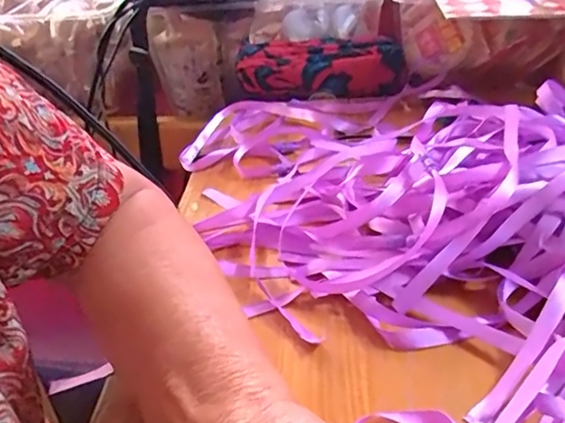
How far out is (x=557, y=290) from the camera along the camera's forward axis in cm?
28.5

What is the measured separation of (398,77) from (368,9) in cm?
11.6

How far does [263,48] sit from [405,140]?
191 millimetres

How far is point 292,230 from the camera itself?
374mm

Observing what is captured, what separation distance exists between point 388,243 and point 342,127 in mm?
201

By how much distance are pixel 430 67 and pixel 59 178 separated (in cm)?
45.6

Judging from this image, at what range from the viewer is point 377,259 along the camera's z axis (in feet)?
1.074

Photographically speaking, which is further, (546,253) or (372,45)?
(372,45)

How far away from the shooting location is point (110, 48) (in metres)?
0.619

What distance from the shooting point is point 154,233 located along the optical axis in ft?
0.912

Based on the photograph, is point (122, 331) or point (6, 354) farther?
point (6, 354)

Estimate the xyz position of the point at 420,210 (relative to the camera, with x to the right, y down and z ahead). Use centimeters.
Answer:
(8.5, -0.1, 33.2)

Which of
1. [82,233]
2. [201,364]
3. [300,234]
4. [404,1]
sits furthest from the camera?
[404,1]

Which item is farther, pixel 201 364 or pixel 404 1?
pixel 404 1

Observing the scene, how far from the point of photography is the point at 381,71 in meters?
0.563

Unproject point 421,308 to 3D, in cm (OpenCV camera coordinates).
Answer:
(7.8, 5.5, 30.1)

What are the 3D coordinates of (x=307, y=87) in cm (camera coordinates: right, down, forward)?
(2.7, -13.4, 58.2)

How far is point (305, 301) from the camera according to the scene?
1.063 feet

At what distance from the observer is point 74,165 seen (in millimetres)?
271

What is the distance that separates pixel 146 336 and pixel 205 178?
26.0 cm

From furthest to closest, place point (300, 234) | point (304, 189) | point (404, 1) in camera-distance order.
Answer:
point (404, 1), point (304, 189), point (300, 234)

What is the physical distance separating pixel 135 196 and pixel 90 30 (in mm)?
399

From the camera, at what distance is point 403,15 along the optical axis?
0.612 meters
